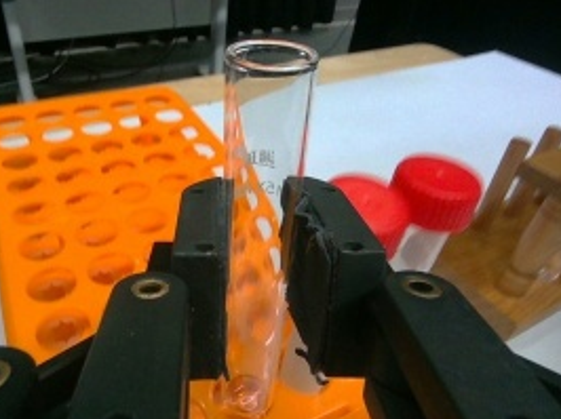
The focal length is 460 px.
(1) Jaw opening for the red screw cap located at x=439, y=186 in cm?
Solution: 2.0 cm
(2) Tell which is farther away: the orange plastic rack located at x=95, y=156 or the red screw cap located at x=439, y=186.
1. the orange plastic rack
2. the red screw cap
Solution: 1
